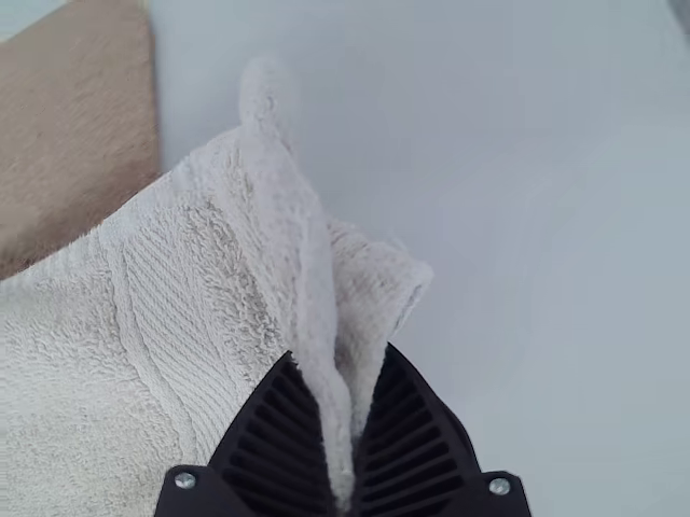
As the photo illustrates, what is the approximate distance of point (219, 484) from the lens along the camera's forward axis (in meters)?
0.093

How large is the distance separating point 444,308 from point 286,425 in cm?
6.1

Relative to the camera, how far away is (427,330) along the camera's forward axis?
0.160 metres

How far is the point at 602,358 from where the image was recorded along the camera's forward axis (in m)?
0.151

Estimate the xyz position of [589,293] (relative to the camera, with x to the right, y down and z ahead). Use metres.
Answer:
(0.066, 0.006, 0.153)

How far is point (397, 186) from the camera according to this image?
165 mm

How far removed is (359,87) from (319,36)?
2.3cm

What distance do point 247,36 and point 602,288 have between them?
0.440 ft

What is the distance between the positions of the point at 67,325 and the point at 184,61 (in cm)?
9.4

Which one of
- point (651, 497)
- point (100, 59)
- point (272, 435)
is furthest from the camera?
point (100, 59)

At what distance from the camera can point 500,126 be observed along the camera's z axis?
0.162 meters

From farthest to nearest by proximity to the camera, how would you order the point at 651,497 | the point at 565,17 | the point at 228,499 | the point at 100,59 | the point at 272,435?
the point at 100,59
the point at 565,17
the point at 651,497
the point at 272,435
the point at 228,499

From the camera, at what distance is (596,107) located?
0.158 metres

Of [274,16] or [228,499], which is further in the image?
[274,16]

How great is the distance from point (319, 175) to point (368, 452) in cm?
8.6

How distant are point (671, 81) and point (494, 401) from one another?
11.6cm

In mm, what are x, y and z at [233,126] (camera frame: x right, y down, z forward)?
(-36, -44, 174)

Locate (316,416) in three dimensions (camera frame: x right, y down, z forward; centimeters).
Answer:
(-0.8, 3.1, 12.4)

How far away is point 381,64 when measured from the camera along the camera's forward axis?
17.0cm

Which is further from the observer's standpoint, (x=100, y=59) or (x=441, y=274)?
(x=100, y=59)

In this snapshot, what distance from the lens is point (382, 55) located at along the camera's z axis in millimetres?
170

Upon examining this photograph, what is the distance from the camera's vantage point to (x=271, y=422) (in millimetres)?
117
